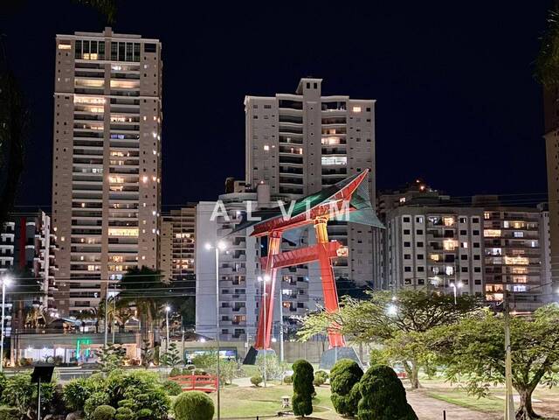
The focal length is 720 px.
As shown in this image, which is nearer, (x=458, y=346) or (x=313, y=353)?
(x=458, y=346)

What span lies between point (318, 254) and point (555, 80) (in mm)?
39458

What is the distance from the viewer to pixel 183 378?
143 feet

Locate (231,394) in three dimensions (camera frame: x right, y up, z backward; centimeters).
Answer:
(-254, -980, -3847)

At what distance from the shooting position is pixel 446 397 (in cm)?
3522

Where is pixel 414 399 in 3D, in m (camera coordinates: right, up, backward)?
(6.50, -9.11, -34.75)

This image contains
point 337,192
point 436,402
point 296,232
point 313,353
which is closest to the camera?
point 436,402

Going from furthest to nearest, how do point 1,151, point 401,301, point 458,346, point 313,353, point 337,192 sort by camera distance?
point 313,353
point 337,192
point 401,301
point 458,346
point 1,151

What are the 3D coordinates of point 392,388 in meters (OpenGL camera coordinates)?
(3.55, -5.57, -22.62)

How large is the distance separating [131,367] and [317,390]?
1266 inches

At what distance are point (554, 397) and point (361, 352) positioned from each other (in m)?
18.3

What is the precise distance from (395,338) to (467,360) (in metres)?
5.95

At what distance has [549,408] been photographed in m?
30.8

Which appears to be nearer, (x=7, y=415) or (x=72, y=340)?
(x=7, y=415)

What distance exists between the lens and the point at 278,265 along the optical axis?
55406 mm

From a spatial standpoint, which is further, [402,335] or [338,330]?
[338,330]

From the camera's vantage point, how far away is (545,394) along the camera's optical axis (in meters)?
35.9

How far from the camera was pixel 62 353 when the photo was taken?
77125 mm

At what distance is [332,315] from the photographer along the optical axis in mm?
41031

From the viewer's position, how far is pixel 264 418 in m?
29.5

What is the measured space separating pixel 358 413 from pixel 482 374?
6689mm

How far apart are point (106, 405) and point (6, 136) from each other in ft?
72.0

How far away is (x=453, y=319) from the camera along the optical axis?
128ft
